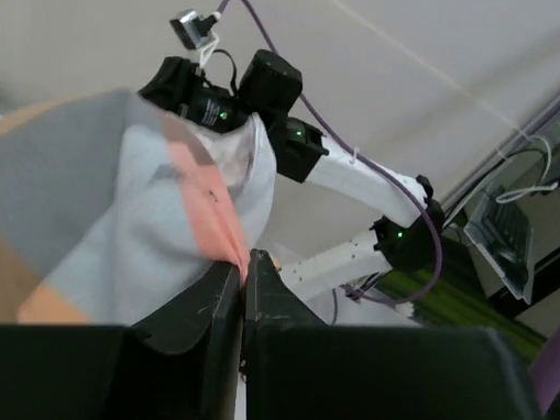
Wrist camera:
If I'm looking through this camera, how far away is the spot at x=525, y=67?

78.2 centimeters

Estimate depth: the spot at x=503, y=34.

75.6 centimeters

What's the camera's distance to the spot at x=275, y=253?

106.0 centimeters

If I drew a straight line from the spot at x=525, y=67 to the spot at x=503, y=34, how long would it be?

7.6 centimeters

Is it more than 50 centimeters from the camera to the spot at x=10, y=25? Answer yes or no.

yes

